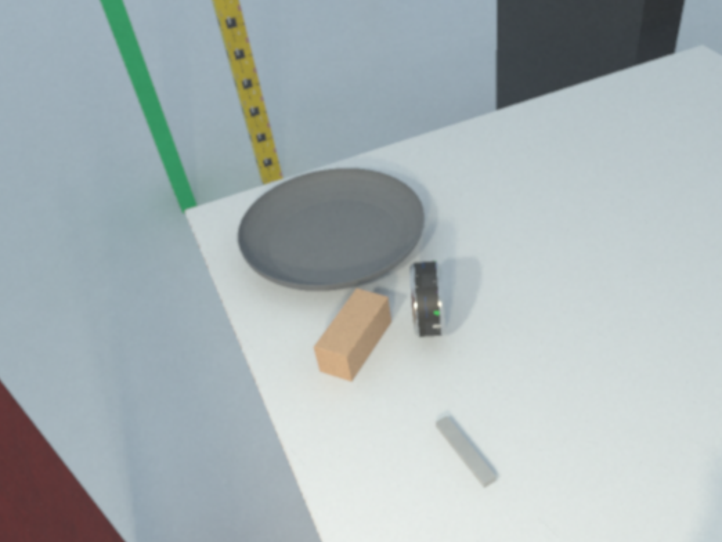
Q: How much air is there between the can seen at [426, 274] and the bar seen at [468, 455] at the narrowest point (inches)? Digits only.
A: 4.0
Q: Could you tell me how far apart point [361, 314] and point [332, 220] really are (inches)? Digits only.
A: 9.3
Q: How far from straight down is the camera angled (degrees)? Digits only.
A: 49
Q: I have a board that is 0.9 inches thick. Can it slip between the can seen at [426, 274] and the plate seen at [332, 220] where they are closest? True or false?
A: True.
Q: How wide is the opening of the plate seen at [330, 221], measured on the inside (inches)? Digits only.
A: 9.6
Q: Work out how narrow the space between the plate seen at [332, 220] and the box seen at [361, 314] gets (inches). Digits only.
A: 1.0
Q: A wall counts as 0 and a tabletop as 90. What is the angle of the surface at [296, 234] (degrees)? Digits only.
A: 90
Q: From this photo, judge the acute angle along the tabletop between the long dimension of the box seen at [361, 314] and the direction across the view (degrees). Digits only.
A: 62
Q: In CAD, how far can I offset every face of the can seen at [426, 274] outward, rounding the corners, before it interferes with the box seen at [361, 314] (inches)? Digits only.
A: 1.1
